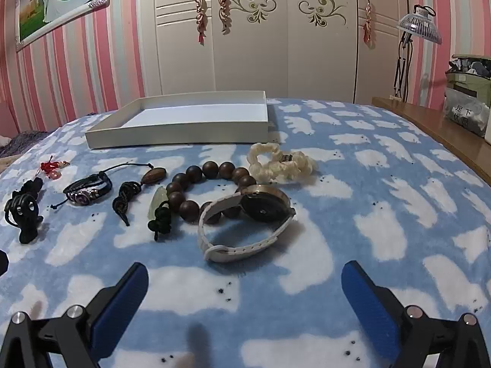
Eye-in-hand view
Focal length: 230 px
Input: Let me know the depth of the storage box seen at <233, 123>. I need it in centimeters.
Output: 32.9
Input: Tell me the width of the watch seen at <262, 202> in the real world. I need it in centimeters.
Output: 5.0
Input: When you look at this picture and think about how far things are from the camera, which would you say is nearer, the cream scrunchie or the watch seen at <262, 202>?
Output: watch
